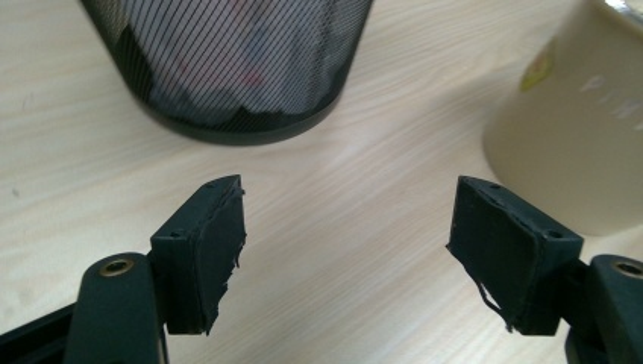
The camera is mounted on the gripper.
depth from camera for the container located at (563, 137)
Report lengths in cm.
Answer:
20.4
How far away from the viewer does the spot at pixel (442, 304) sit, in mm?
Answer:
201
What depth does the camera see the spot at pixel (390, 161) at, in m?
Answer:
0.256
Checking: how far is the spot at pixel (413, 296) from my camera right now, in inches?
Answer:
7.9
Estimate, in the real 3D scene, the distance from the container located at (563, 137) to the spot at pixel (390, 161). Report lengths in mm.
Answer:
111
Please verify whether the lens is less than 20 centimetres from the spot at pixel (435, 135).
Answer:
No.
